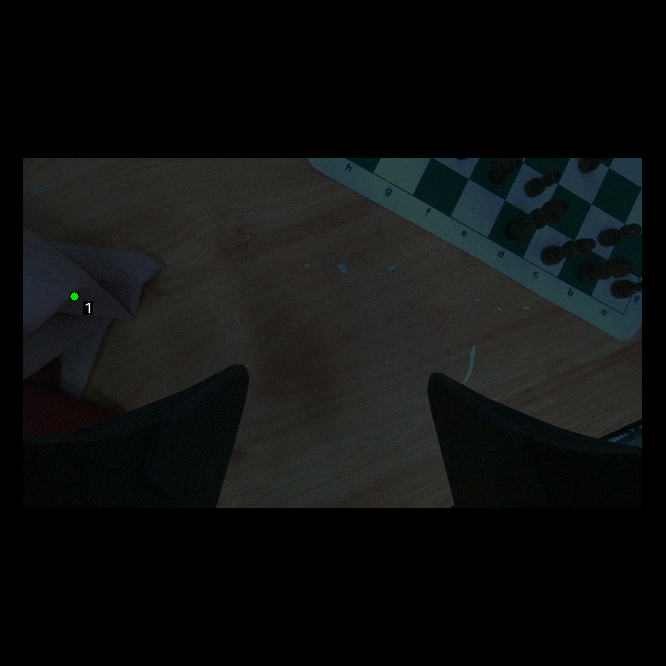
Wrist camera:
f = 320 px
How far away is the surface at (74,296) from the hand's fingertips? 148mm
